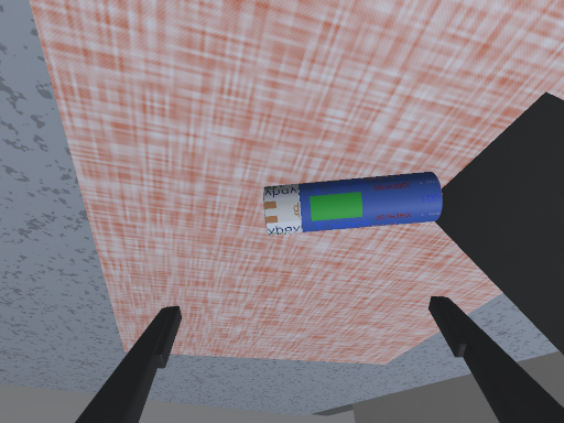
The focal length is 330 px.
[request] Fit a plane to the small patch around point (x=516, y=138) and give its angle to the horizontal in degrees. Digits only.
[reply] 55
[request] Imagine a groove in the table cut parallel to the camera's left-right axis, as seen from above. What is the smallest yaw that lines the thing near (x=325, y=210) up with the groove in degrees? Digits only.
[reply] 5
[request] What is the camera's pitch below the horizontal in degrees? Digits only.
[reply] 41
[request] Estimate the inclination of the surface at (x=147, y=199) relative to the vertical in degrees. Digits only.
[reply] 90
